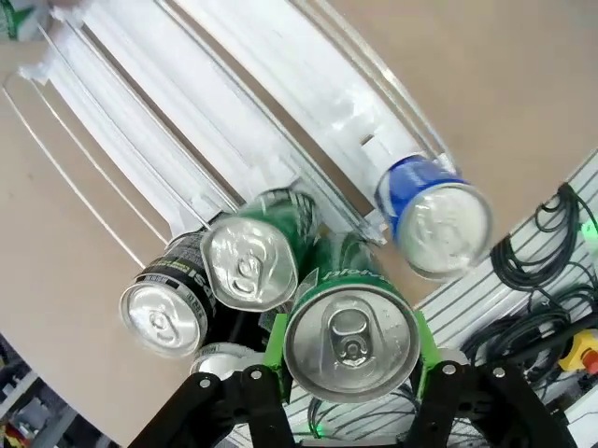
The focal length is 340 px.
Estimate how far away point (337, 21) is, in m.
0.243
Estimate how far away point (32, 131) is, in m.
0.298
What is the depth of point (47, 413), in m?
2.040
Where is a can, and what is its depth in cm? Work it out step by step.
Position in the image: (351, 340)
Edge pixels: (286, 362), (394, 288)
Apparent size = √((394 - 286)² + (362 - 288)²) = 131 px
Physical size ≈ 4.5 cm
Depth = focal length · physical size / apparent size = 340 · 4.5 / 131 = 11.7 cm
